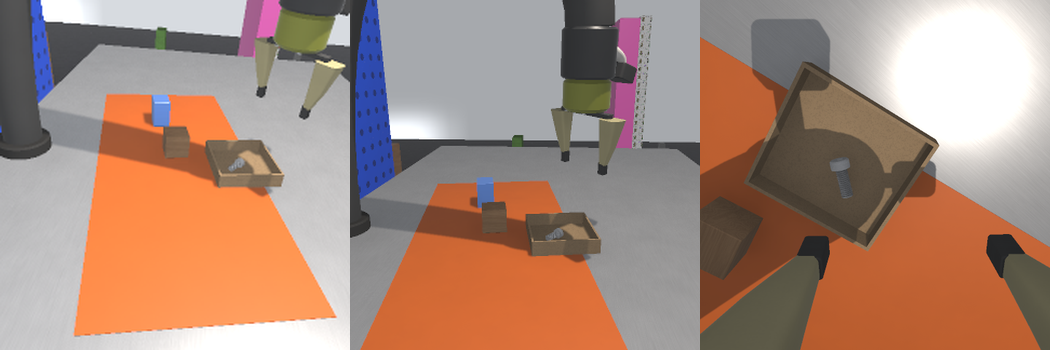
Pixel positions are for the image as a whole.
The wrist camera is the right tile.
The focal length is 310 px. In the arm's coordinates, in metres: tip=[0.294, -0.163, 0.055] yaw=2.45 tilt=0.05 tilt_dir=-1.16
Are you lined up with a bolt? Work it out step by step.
Bolt: pixel (842, 175)
Where the gripper would land: (903, 162)
Error right in the picture ≈ -0.048 m
Error up in the picture ≈ -0.008 m
Picture right, in the arm's axes = (cos(yaw), sin(yaw)) = (cos(2.45), sin(2.45)) = (-0.770, 0.638)
Picture up, in the arm's axes = (-sin(yaw), cos(yaw)) = (-0.638, -0.770)
Move = error right × picture right + error up × picture up = -0.048 × (-0.770, 0.638) + (-0.008) × (-0.638, -0.770) = (0.042, -0.024) m
Target = tip + move = (0.294, -0.163) + (0.042, -0.024) = (0.336, -0.187) m
Length of the move = √(0.042² + (-0.024)²) = 0.048 m
Lined up (within 0.02 m)? 0.048 ≥ 0.02, so no
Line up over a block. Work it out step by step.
Block: pixel (718, 237)
Where the gripper would land: (903, 162)
Error right in the picture ≈ -0.142 m
Error up in the picture ≈ -0.050 m
Picture right, in the arm's axes = (cos(yaw), sin(yaw)) = (cos(2.45), sin(2.45)) = (-0.770, 0.638)
Picture up, in the arm's axes = (-sin(yaw), cos(yaw)) = (-0.638, -0.770)
Move = error right × picture right + error up × picture up = -0.142 × (-0.770, 0.638) + (-0.050) × (-0.638, -0.770) = (0.141, -0.052) m
Target = tip + move = (0.294, -0.163) + (0.141, -0.052) = (0.435, -0.215) m
Length of the move = √(0.141² + (-0.052)²) = 0.150 m
Already lined up (within 0.02 m)? 0.150 ≥ 0.02, so no
